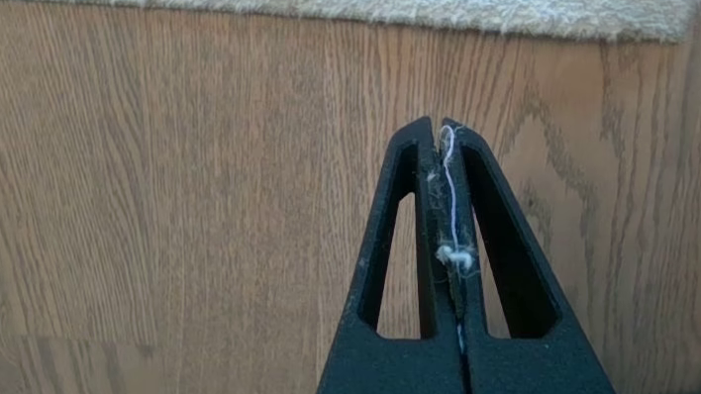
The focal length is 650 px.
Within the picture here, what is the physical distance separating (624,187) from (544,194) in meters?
0.058

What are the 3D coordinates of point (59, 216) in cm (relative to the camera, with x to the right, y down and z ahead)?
(-22.2, 1.5, 50.0)

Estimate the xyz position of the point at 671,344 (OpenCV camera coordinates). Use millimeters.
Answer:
(260, 119, 507)

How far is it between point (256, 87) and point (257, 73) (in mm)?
10

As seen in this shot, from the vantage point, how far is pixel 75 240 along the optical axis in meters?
0.508

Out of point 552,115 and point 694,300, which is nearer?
point 552,115

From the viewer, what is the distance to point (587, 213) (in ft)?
1.519

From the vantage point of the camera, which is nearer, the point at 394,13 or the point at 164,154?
the point at 394,13

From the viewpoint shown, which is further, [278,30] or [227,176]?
[227,176]

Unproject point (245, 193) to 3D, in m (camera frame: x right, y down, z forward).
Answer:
(-0.078, -0.002, 0.477)

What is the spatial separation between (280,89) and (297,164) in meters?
0.057

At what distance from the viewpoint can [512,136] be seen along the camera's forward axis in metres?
0.442

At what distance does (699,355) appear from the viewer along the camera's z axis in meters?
0.509

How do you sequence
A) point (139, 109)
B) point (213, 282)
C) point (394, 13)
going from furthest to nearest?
point (213, 282), point (139, 109), point (394, 13)

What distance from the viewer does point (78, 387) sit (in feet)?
1.901

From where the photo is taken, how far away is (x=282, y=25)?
42.0 cm

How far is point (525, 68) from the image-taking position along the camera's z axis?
0.421 meters

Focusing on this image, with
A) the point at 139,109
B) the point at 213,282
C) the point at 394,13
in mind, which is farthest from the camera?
the point at 213,282

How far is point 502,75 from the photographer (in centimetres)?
42.5

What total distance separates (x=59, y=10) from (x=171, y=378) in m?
0.314

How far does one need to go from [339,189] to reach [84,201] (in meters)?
0.194

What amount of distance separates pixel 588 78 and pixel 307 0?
0.635 feet

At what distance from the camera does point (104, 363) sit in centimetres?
56.3
